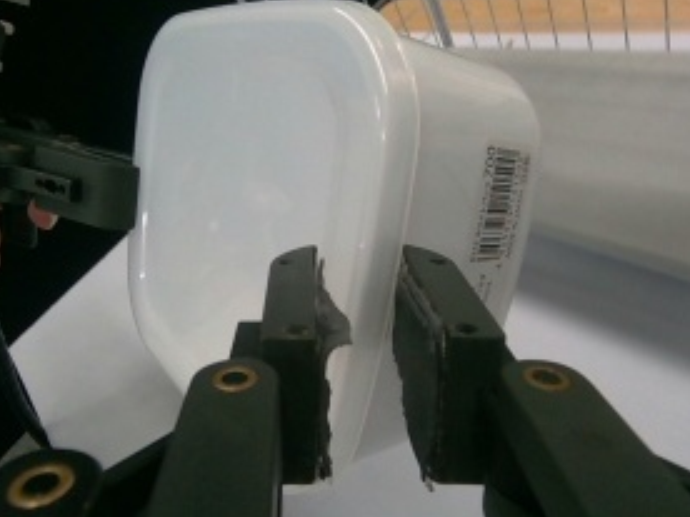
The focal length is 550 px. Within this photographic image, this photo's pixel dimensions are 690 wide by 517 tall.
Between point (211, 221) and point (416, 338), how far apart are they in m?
0.104

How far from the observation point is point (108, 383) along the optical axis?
41.1 centimetres

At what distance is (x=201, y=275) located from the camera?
6.98 inches

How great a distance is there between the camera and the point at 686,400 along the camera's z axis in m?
0.241

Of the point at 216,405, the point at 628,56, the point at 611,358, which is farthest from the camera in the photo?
the point at 628,56

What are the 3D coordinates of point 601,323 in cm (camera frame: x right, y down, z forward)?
(12.8, 3.3, 27.9)

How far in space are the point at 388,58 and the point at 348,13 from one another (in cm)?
1.4

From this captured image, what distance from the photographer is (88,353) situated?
17.66 inches

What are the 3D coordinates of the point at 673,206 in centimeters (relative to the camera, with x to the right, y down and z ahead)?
(16.7, -2.7, 28.6)

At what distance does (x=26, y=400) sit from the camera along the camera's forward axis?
450mm

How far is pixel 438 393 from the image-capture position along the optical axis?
7.5 cm

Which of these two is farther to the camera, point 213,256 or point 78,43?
point 78,43

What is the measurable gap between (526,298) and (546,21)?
254 mm

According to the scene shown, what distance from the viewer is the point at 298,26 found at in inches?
4.65

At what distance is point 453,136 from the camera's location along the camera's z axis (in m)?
0.117

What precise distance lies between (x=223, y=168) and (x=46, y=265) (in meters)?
1.137

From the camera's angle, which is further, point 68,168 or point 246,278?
point 68,168

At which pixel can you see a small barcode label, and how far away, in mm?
[498,208], 148 mm
